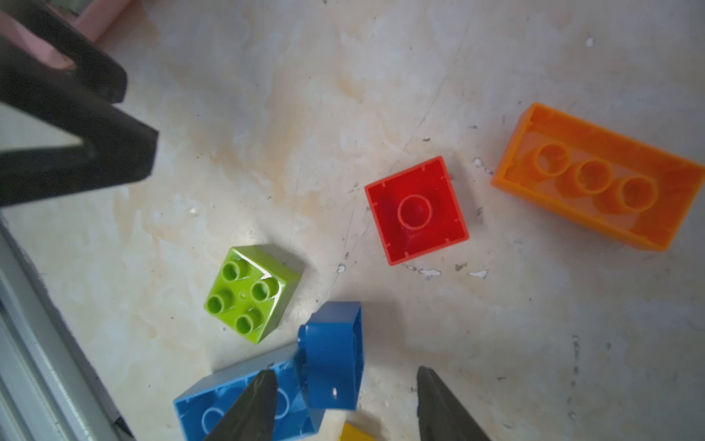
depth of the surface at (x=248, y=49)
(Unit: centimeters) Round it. 13 centimeters
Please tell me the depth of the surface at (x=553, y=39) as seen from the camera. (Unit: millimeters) 107 millimeters
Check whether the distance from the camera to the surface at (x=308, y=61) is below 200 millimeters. Yes
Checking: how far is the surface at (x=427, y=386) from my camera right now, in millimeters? 82 millimeters
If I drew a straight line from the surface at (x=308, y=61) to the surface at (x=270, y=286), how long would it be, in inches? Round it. 4 inches
